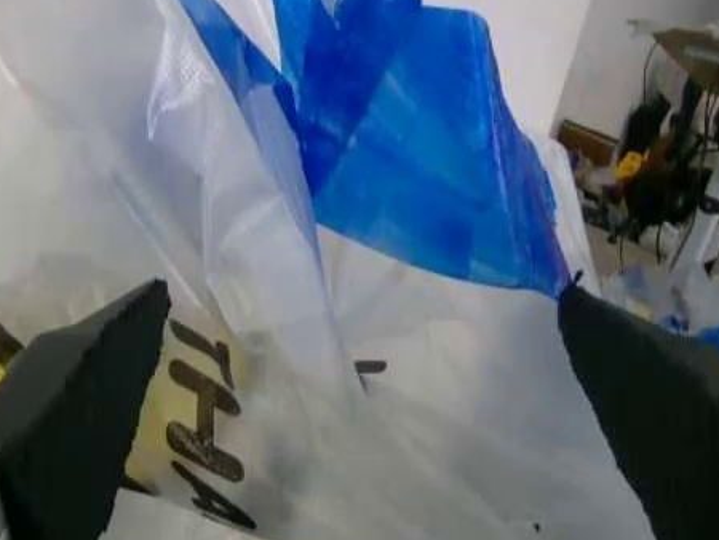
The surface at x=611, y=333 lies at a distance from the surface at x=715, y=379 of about 2.3 centimeters.
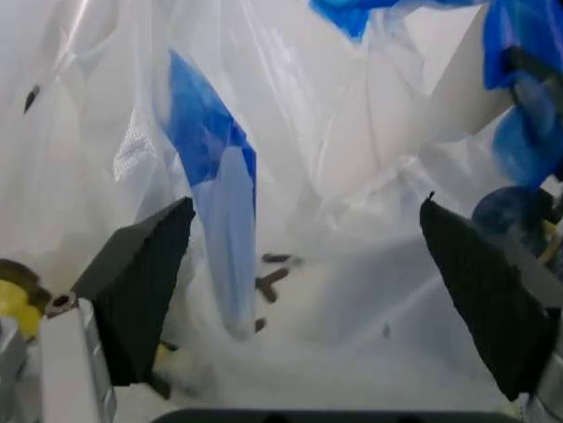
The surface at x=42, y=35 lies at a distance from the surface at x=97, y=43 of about 3.1 centimeters.
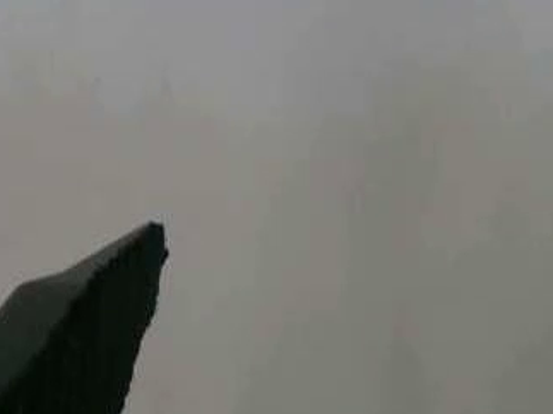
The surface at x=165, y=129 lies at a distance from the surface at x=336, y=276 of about 12.8 centimeters.
